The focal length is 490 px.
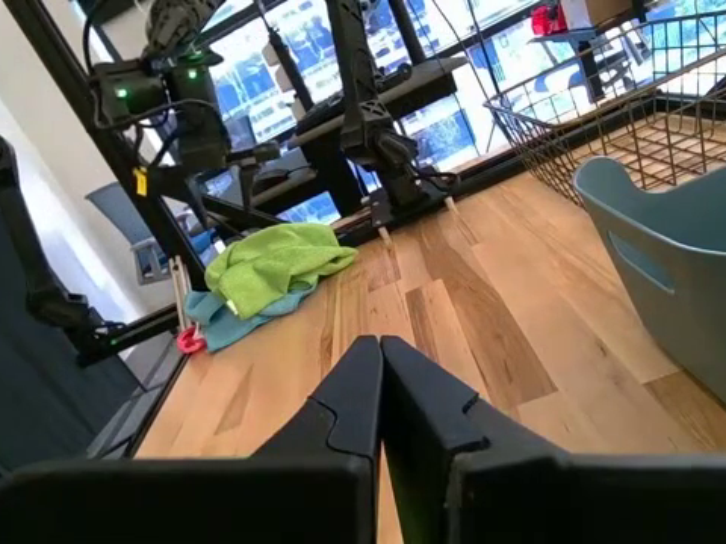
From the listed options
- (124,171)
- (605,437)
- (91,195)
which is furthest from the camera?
(91,195)

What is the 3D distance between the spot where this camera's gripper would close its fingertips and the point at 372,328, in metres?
0.411

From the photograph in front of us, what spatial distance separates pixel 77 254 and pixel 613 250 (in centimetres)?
340.8

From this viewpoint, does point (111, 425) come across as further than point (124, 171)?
Yes

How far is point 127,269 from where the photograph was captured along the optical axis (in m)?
3.391

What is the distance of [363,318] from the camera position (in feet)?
1.797

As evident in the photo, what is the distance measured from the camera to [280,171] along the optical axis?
4.181 feet

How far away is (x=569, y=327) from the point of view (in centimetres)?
38.5

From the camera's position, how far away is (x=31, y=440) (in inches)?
86.50

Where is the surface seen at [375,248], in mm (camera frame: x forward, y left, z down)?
(728, -18, -35)

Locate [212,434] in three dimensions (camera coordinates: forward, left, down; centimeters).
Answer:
(47.2, 14.7, 15.9)

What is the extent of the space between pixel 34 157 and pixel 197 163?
10.192ft

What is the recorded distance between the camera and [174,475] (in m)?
0.034

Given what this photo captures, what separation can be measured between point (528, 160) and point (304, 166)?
0.668 meters

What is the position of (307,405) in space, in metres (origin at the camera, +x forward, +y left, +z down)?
(0.074, 0.008, 0.020)

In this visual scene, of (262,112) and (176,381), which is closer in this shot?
(176,381)

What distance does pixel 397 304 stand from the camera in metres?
0.542

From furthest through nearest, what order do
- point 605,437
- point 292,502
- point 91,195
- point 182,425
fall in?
point 91,195 → point 182,425 → point 605,437 → point 292,502

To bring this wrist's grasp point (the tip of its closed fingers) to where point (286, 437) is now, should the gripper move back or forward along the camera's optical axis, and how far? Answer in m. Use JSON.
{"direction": "back", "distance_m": 0.046}

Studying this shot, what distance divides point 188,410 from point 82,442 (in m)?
2.410

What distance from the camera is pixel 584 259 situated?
0.459 meters

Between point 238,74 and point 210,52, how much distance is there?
3.090 meters

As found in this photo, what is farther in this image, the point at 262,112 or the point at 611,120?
the point at 262,112

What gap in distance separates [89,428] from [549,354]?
109.87 inches

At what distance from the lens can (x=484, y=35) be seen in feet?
11.083

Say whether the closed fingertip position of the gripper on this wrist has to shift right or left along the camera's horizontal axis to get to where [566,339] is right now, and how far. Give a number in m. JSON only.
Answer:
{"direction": "right", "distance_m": 0.146}

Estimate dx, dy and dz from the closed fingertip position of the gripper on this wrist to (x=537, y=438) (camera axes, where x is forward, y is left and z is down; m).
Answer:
(-0.044, -0.018, 0.003)
